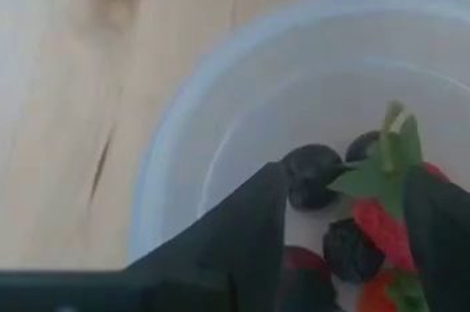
> To make the centring error on the dark berry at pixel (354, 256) worse, should the camera be rotated left or right?
Left
> Pushing the dark berry rightward: does that bring it nearer the image centre?
No
